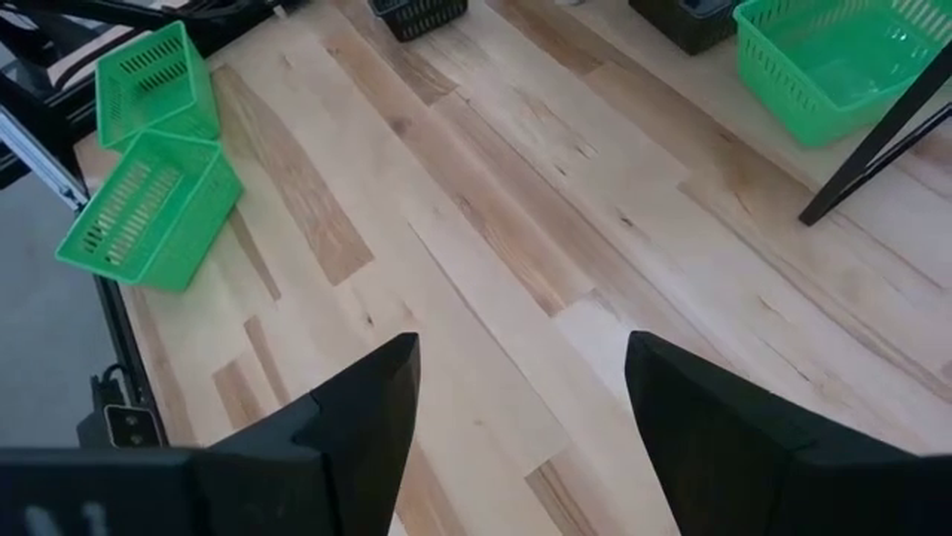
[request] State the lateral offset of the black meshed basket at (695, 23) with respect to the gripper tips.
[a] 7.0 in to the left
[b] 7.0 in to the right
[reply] b
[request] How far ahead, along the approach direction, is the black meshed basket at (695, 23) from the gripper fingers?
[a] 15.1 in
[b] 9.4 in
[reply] a
